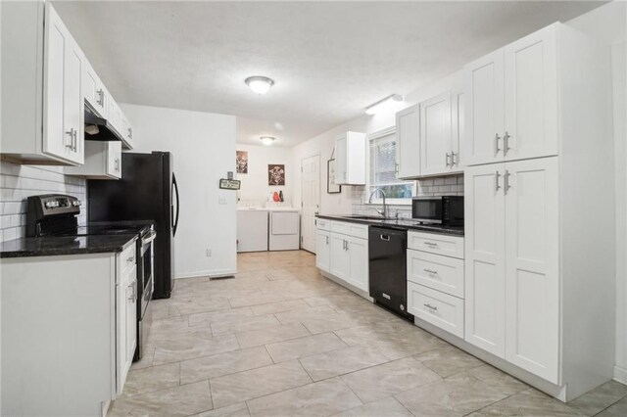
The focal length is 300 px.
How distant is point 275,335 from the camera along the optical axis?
8.36ft

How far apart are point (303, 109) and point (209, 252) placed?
253 cm

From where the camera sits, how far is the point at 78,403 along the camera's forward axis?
1.48 metres

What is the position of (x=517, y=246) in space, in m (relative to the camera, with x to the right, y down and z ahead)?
(1.25, 0.23, 1.85)

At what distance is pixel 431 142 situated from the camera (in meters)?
2.93

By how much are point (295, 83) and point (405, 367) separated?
2974 mm

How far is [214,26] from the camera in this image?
2316 millimetres

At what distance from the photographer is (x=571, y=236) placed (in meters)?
1.70

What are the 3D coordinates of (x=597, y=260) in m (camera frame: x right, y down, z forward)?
(1.72, 0.32, 1.83)

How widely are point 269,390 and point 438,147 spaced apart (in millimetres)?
2441

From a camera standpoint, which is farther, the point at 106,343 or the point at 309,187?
the point at 309,187

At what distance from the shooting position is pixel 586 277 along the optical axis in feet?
5.81

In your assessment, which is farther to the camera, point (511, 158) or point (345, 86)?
point (345, 86)

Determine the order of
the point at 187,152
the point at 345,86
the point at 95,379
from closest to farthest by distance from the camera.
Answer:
1. the point at 95,379
2. the point at 345,86
3. the point at 187,152

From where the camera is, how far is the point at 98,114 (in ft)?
7.59

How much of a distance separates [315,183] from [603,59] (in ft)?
15.5

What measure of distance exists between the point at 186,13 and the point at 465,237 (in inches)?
102

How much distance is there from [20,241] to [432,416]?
8.05ft

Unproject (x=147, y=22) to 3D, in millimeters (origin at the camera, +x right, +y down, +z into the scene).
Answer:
(-1243, -1397, 2258)

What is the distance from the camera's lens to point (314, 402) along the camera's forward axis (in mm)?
1685

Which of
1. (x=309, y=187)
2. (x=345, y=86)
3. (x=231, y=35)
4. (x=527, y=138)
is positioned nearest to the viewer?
(x=527, y=138)

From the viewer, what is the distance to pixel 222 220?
4586 mm
